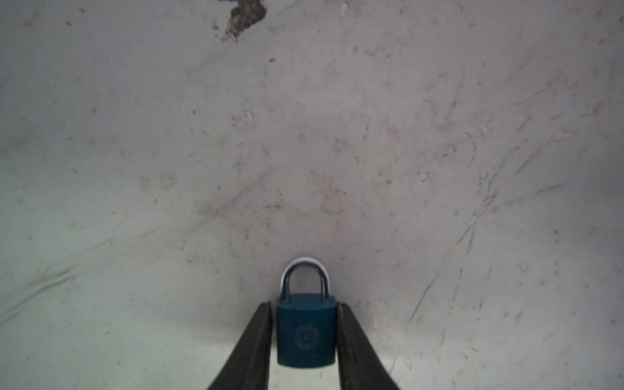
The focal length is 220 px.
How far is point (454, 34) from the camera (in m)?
0.085
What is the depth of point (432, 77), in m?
0.087
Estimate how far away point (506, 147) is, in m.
0.089
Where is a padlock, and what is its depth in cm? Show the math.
Position in the image: (304, 312)
Edges: (276, 312), (336, 312)
Apparent size = 336 − 276 = 60 px
Real size ≈ 2.4 cm
Depth = focal length × real size / apparent size = 220 × 2.4 / 60 = 8.8 cm
